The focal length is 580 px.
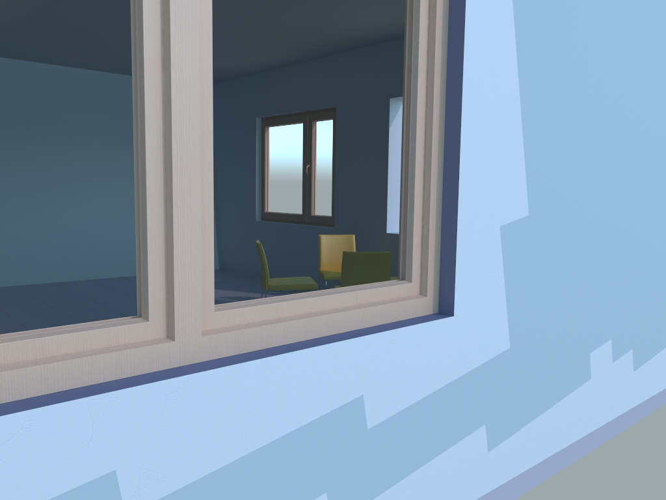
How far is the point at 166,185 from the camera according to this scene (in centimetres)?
131

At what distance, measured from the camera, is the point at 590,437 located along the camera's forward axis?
274 centimetres

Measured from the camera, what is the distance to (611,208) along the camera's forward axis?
2.66 metres

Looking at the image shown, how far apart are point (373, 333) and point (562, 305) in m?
1.14

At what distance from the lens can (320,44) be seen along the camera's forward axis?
5.54 m

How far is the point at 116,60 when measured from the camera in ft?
20.9

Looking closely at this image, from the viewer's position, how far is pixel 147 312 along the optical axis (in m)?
1.32

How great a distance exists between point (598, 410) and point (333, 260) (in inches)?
118

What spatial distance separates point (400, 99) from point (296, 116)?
1.52 meters

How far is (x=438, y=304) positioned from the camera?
1.98 meters

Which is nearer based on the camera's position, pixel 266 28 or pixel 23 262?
pixel 266 28

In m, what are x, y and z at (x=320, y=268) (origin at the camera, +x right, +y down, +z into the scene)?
(-0.11, 0.17, 5.38)

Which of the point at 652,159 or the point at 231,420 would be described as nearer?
the point at 231,420

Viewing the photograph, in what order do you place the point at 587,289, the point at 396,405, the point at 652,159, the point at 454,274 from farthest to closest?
the point at 652,159 > the point at 587,289 > the point at 454,274 > the point at 396,405

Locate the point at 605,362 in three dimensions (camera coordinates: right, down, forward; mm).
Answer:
(1309, 540, 2774)

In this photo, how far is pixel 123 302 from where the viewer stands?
5605mm

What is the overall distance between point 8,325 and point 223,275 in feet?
9.91

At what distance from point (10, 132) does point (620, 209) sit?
20.3 ft

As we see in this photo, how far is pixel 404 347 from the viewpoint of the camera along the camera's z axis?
1.78 meters

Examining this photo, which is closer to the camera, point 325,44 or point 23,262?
point 325,44

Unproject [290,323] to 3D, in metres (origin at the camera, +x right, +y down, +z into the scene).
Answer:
(-0.12, 0.20, 1.56)

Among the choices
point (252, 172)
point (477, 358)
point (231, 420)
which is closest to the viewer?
point (231, 420)

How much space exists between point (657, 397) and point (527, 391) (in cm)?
148
